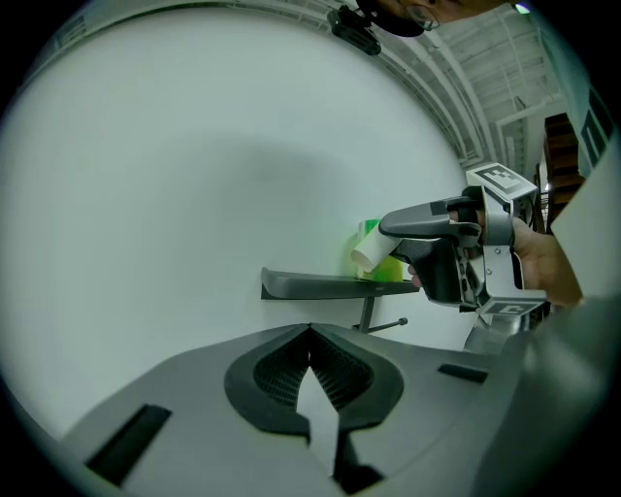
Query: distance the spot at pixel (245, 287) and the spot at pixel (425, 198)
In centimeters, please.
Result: about 62.7 cm
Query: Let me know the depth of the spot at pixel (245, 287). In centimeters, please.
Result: about 20.0 cm
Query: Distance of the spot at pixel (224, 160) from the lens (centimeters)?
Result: about 18.6 cm
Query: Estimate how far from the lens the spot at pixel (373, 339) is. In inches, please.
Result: about 3.0 in
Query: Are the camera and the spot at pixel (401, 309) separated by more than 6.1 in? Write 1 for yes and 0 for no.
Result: 1
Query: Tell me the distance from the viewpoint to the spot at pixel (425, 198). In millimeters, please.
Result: about 449 mm
